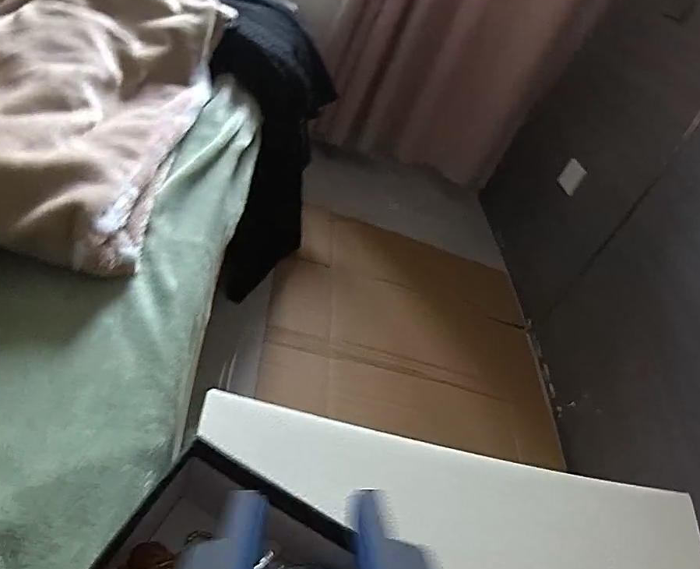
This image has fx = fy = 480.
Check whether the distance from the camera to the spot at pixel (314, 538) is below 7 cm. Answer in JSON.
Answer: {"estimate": false}
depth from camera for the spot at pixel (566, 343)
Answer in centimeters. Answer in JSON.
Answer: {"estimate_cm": 107.5}
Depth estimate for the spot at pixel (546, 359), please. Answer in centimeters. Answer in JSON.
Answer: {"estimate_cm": 112.5}
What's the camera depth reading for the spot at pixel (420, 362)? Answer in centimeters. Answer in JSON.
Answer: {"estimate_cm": 98.7}
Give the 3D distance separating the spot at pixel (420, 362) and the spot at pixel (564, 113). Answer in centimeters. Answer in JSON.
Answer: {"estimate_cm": 91.4}
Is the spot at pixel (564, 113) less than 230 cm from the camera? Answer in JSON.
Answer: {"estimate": true}
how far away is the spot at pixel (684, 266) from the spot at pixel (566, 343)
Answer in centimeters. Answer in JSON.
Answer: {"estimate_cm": 37.3}
